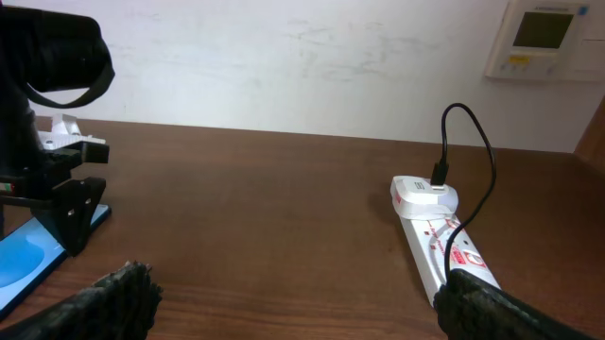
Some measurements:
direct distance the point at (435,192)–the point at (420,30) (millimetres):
327
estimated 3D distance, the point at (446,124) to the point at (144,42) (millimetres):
596
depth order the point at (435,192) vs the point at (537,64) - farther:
point at (537,64)
